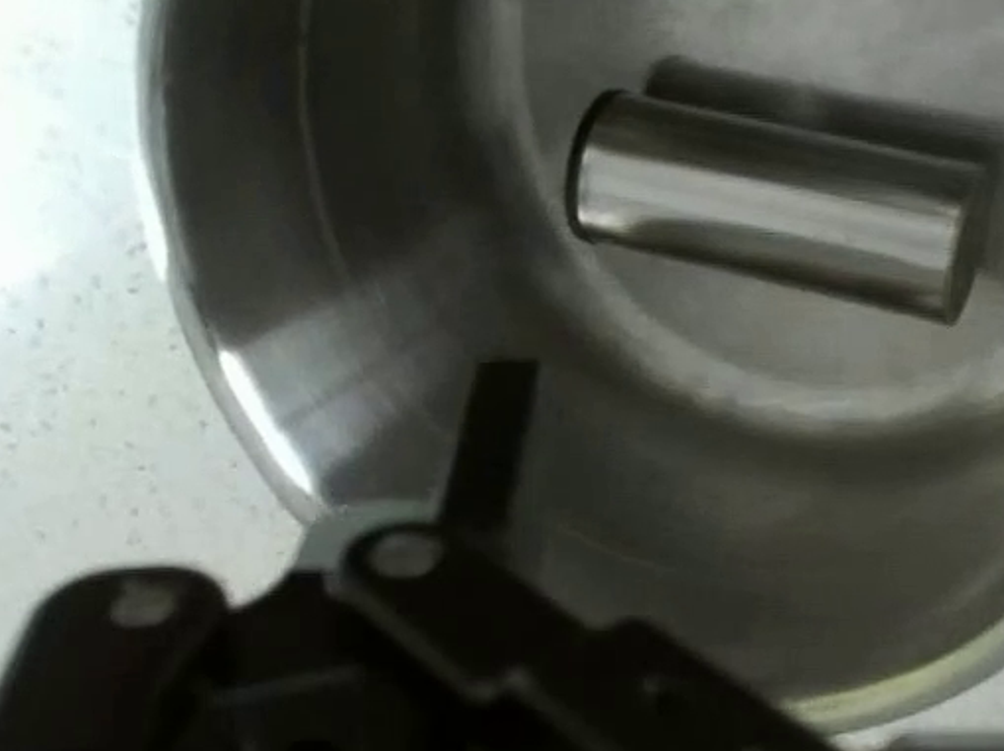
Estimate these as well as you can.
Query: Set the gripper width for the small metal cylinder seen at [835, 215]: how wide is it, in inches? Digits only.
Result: 1.2
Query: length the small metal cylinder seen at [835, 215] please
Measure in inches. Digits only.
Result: 3.2
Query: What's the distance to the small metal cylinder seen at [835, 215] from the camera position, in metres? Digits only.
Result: 0.273
